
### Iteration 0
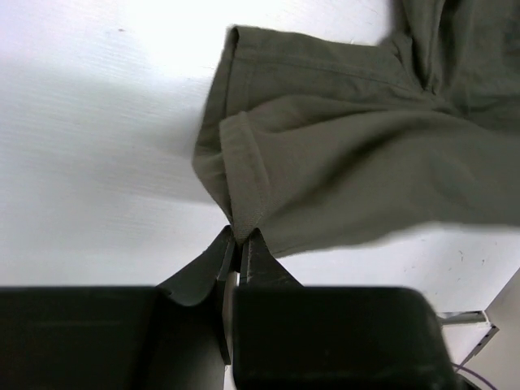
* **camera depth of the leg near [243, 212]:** 15.2 cm

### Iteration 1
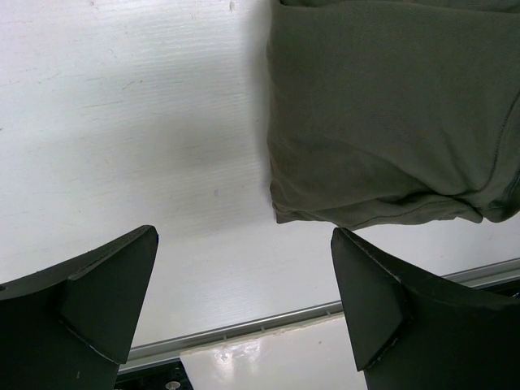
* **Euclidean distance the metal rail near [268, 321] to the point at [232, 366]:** 9.5 cm
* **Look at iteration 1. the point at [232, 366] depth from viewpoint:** 45.1 cm

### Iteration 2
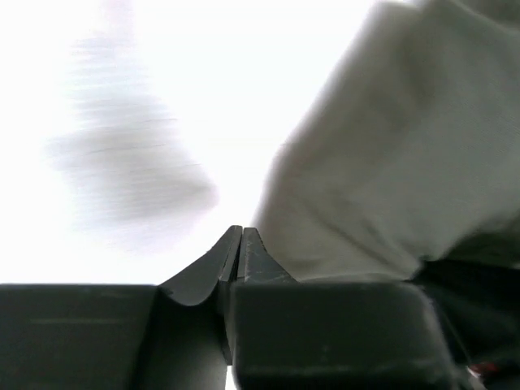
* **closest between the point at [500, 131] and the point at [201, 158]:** The point at [201, 158]
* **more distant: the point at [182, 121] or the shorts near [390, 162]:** The shorts near [390, 162]
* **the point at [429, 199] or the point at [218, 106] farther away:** The point at [429, 199]
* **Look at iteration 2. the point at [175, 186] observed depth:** 17.3 cm
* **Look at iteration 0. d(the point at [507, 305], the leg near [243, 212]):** 84.1 cm
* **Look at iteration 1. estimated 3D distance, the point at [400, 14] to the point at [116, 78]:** 20.4 cm
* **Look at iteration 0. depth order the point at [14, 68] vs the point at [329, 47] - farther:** The point at [329, 47]
